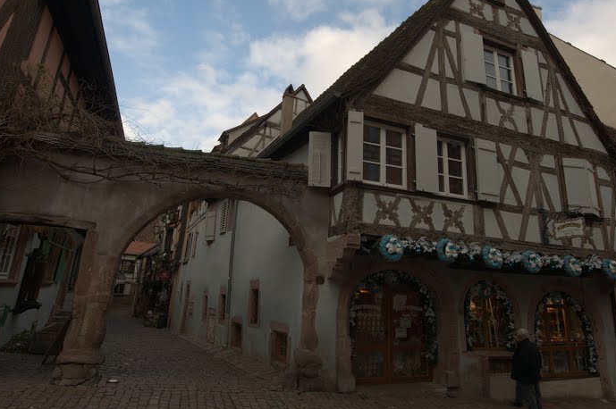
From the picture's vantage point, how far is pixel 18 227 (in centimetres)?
984

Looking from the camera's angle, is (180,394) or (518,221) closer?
(180,394)

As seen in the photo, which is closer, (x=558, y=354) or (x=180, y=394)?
(x=180, y=394)

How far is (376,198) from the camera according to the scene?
7.88 meters

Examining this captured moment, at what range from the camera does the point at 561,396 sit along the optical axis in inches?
379

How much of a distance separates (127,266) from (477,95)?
49845 millimetres

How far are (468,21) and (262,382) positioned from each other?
9.02 metres

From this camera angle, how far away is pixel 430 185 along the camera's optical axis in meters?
8.26

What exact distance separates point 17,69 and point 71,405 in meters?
4.98

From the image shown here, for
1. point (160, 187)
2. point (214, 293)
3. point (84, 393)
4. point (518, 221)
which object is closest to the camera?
point (84, 393)

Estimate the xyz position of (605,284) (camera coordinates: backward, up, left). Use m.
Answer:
(-10.46, -1.95, -7.29)

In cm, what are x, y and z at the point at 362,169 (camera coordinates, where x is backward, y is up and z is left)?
(-777, 64, -99)

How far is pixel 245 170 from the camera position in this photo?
8.00 m

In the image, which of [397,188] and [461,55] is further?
[461,55]

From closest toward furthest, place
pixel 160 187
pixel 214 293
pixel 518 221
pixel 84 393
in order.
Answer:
1. pixel 84 393
2. pixel 160 187
3. pixel 518 221
4. pixel 214 293

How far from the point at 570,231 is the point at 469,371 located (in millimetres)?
3401

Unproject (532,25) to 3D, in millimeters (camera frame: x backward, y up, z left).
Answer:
(-10829, 4623, -5793)

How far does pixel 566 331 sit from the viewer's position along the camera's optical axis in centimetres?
1025

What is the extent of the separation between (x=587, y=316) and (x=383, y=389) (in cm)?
568

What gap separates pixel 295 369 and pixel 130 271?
4799 centimetres

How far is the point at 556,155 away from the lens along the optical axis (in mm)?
10062

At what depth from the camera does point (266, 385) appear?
313 inches

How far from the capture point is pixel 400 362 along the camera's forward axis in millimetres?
8897
